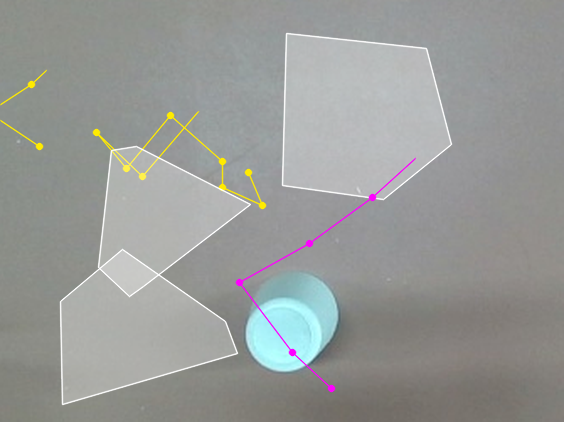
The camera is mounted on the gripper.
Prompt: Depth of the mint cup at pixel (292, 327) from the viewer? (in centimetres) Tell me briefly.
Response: Its depth is about 48.0 cm.

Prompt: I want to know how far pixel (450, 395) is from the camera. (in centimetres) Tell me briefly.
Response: The camera is 54.7 cm from pixel (450, 395).

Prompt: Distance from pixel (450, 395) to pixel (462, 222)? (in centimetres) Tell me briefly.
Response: Somewhere around 15.3 cm.

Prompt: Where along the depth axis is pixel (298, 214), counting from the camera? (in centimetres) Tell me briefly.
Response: Depth: 55.8 cm.

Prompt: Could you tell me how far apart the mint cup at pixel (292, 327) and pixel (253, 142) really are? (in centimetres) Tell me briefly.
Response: Around 16.7 cm.

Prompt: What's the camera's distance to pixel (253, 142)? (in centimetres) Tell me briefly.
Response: About 56.1 cm from the camera.

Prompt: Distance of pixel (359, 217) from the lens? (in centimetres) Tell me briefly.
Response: About 55.2 cm.

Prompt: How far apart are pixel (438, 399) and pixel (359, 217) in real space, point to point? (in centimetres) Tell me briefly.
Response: Straight line: 17.4 cm.

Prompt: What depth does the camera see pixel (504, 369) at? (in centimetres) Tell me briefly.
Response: 54.0 cm.

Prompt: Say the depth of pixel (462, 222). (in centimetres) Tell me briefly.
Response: Maybe 54.1 cm.

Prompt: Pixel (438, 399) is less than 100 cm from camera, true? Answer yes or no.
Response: Yes

